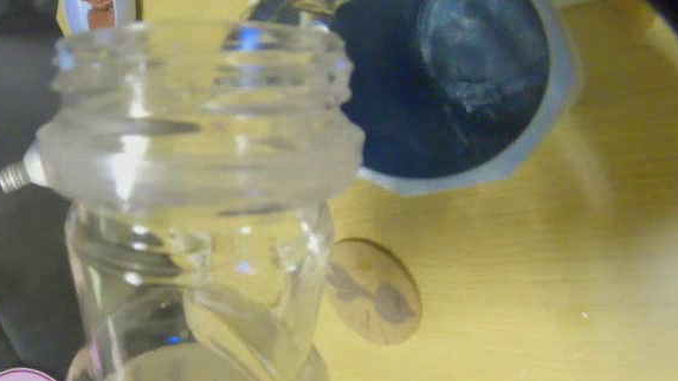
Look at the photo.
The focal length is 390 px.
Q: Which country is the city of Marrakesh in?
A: Marrakesh is in Morocco.
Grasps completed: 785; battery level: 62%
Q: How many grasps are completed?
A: 785 grasps have been completed.
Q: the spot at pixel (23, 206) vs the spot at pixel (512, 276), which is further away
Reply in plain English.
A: Between the spot at pixel (512, 276) and the spot at pixel (23, 206), the one that lies farther from the camera is the spot at pixel (23, 206).
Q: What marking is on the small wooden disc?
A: It has a darker brown design that looks a bit like leaves.
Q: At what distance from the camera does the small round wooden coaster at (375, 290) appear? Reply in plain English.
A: Seen from the camera, the small round wooden coaster at (375, 290) lies at a depth of 27.4 cm.
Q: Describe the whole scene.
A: A clear, threaded bottle or jar neck fills the left of this blurry close-up, above a yellowish wooden surface. Behind it are a dark blue round object with a pale rim and a small round wooden disc with a darker design. A dark area runs down the left edge, with a small metal-threaded tip poking out beside the clear container.
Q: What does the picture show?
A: It shows a clear threaded container close to the camera, with a dark blue round object and a small wooden disc on a light wooden surface.
